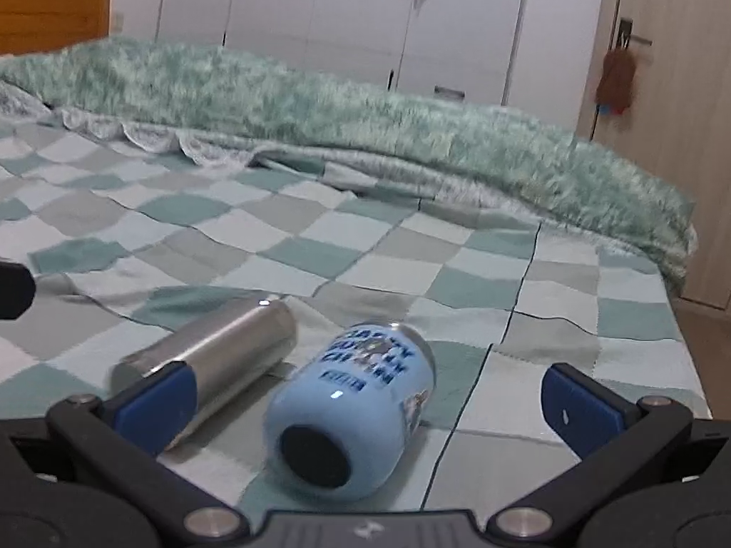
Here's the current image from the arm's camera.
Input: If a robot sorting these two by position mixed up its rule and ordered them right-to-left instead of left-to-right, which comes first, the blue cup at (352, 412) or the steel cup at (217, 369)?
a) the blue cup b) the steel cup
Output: a) the blue cup
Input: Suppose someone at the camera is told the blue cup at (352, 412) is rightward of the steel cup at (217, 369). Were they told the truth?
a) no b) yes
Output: b) yes
